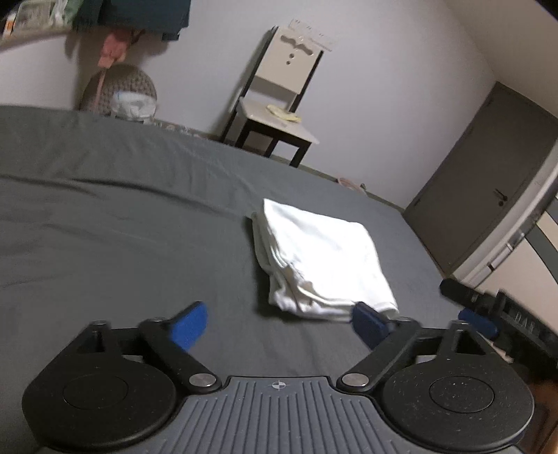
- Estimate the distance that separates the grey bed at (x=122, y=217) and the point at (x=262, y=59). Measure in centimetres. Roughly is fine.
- 145 centimetres
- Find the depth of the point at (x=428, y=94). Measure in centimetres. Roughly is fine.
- 176 centimetres
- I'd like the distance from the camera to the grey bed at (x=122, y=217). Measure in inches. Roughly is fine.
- 12 inches
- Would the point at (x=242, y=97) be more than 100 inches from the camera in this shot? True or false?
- false
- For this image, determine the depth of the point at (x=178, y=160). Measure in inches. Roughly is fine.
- 17 inches
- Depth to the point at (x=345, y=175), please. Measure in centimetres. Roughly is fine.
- 222 centimetres
